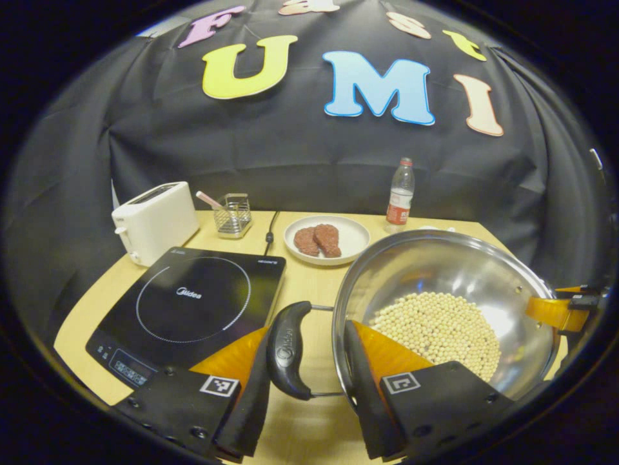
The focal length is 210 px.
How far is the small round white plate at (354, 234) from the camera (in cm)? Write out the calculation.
Physical size ≈ 21.1 cm
Edge pixels: (284, 240), (369, 240)
Size in the image = 369 - 284 = 85 px
Distance = focal length * physical size / size in the image = 210 * 21.1 / 85 = 52.1 cm
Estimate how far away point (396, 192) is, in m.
0.48
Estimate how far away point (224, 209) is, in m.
0.51
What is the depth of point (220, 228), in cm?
54.1
